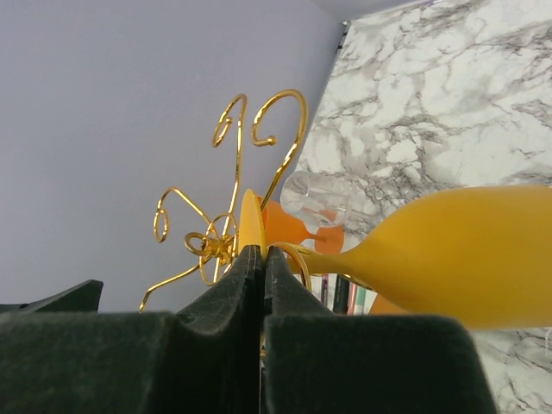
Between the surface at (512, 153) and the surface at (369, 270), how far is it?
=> 35.2 cm
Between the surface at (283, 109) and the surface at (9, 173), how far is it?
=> 52.9 cm
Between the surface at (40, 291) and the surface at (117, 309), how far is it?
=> 14.7 cm
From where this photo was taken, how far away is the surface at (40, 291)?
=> 62.4 cm
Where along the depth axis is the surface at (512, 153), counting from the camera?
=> 40.1 cm
